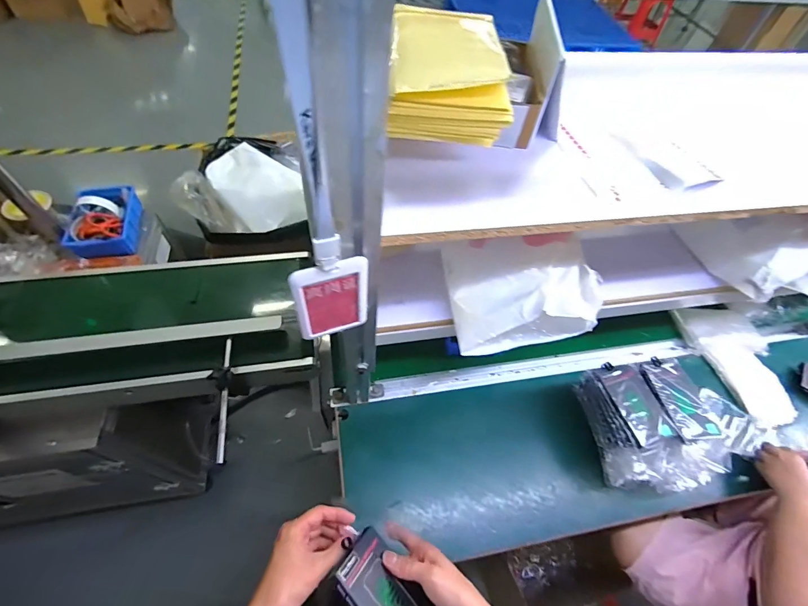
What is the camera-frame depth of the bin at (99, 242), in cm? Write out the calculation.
Opposite edges: (64, 231), (141, 231)
Actual span parallel to the image plane ≈ 19.7 cm
Span in the image = 141 - 64 = 77 px
Focal length ≈ 380 px
Distance from the camera = focal length × actual span / span in the image = 380 × 19.7 / 77 = 97.2 cm
